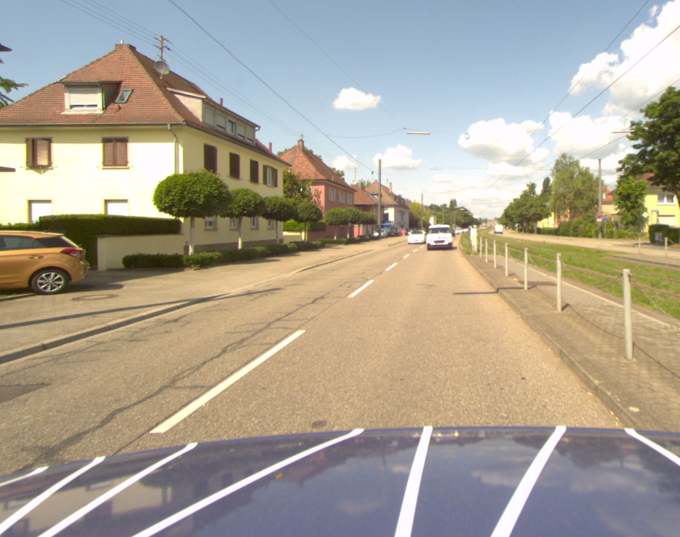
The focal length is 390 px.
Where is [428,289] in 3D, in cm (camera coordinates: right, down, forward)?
(254, 59, 1070)

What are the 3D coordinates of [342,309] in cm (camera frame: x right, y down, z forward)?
(17, 85, 872)

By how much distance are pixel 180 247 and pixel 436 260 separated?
12.5m

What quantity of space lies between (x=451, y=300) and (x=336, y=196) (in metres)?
38.1

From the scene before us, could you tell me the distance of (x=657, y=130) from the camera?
2440 centimetres

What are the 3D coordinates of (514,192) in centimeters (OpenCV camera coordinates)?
(3443, -1481, 7073)

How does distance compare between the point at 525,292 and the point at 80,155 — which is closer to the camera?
the point at 525,292

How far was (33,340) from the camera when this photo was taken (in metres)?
7.52

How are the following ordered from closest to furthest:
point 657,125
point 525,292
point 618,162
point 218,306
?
point 525,292
point 218,306
point 657,125
point 618,162

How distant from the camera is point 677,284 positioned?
9.91 meters

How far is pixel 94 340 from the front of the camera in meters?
7.46

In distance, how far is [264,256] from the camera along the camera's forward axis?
21.8 meters

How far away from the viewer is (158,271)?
1679cm

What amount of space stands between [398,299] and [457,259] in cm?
1104

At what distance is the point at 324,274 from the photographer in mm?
15742

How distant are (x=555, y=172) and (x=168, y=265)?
70.9 metres

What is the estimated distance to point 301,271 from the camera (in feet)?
53.5

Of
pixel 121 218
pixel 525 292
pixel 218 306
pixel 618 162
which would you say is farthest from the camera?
pixel 618 162

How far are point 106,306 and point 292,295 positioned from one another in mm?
3844

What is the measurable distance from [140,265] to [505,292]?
13815 millimetres

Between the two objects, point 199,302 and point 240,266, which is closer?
point 199,302

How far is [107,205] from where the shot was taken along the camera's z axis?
22484mm
